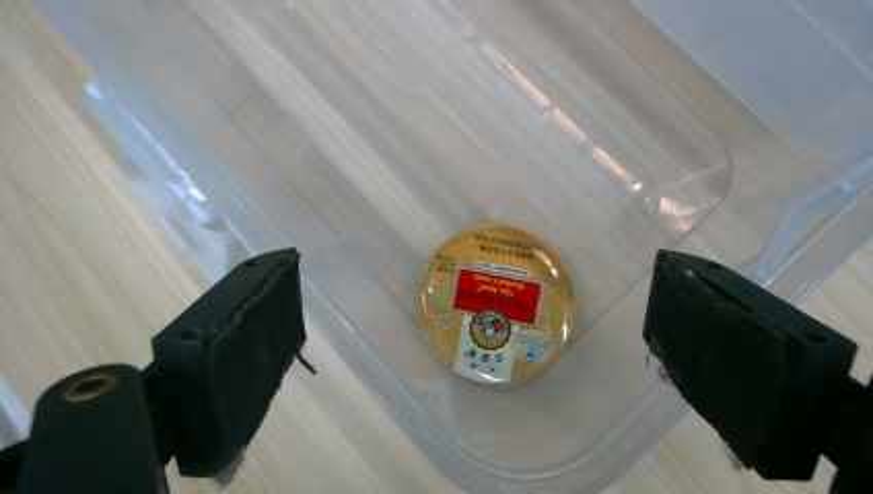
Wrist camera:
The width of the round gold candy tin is 6.6 cm.
